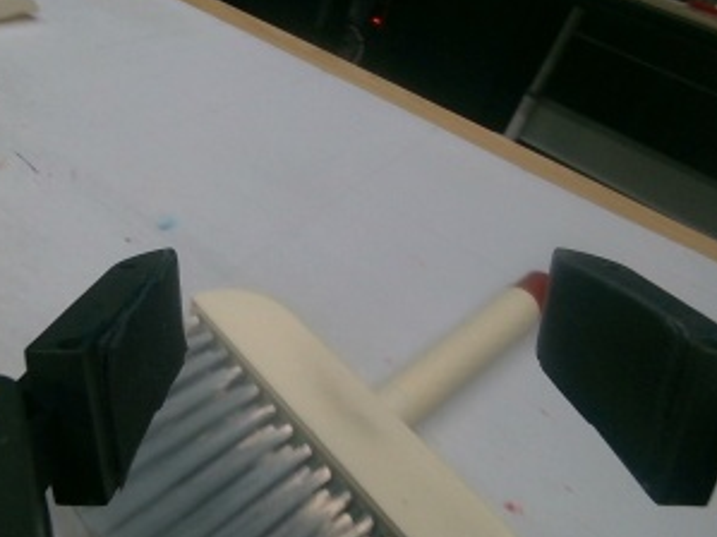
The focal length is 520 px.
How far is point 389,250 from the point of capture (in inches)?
11.85

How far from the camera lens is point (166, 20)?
466mm

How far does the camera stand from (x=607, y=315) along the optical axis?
8.8 cm

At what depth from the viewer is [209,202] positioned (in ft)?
0.94

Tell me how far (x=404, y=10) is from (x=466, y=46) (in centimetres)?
30.3

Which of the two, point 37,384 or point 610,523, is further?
point 610,523

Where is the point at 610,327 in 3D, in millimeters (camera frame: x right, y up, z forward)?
(40, -9, 87)

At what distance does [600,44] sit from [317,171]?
1.42m

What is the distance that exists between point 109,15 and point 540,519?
490 mm

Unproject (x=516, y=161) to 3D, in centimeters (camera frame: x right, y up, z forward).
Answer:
(14.1, 9.6, 48.0)

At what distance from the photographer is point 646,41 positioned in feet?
4.66

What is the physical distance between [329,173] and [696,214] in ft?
5.19

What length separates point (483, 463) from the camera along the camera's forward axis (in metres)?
0.21

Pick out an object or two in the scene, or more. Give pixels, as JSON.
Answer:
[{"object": "brush", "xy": [341, 447]}]

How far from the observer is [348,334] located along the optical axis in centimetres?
24.3

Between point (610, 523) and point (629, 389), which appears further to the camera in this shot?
point (610, 523)

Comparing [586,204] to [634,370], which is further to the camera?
[586,204]

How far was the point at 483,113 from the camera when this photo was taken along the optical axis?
1.77 m
